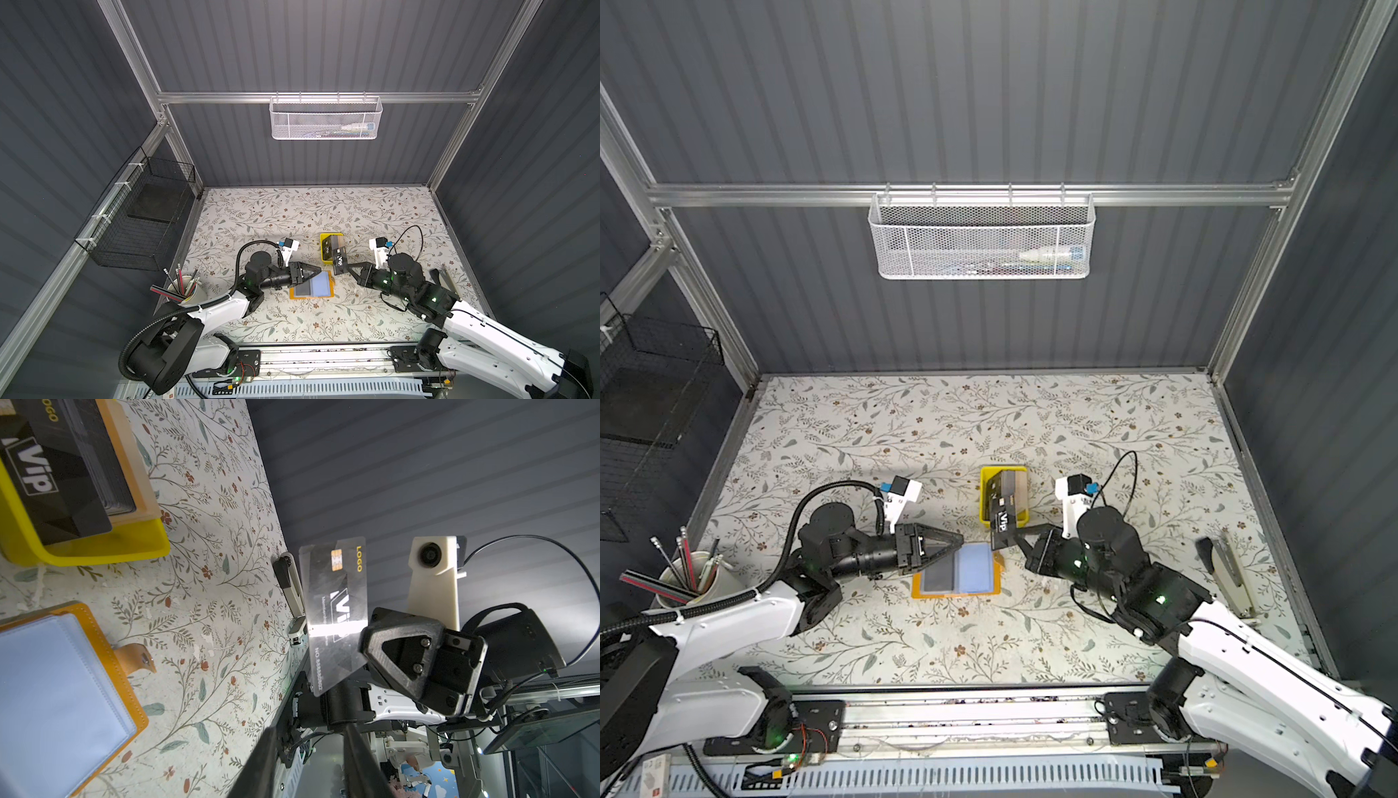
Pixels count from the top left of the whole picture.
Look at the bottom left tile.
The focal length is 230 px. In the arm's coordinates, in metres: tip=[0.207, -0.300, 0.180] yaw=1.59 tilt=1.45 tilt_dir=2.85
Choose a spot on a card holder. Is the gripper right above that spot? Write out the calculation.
Card holder: pixel (48, 704)
Spot straight below the gripper: (55, 776)
Error right in the image ≈ -0.024 m
Error up in the image ≈ 0.029 m
Image right, in the arm's axes = (cos(yaw), sin(yaw)) = (cos(1.59), sin(1.59)) = (-0.019, 1.000)
Image up, in the arm's axes = (-sin(yaw), cos(yaw)) = (-1.000, -0.019)
Move = error right × image right + error up × image up = -0.024 × (-0.019, 1.000) + 0.029 × (-1.000, -0.019) = (-0.029, -0.025) m
New position = tip + move = (0.207, -0.300) + (-0.029, -0.025) = (0.178, -0.325) m
Distance to move = √((-0.029)² + (-0.025)²) = 0.038 m
Lined up (within 0.02 m)? 0.038 ≥ 0.02, so no
